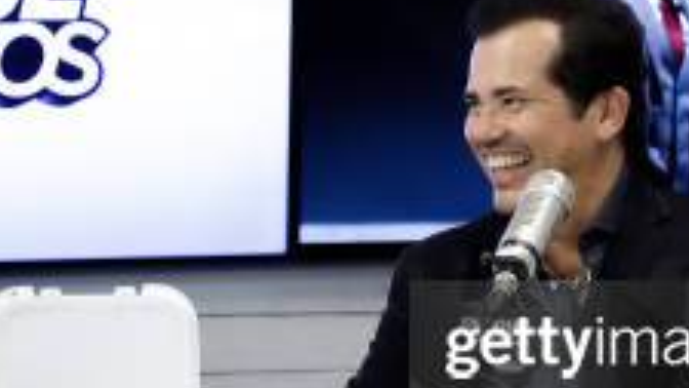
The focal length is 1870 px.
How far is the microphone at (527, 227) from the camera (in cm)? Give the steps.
Edge pixels: (558, 170), (497, 300)
Physical size across the view ≈ 16.6 cm
Apparent size = √((558 − 497)² + (300 − 170)²) = 144 px
Distance from the camera = focal length × physical size ÷ apparent size = 1870 × 16.6 ÷ 144 = 215.6 cm
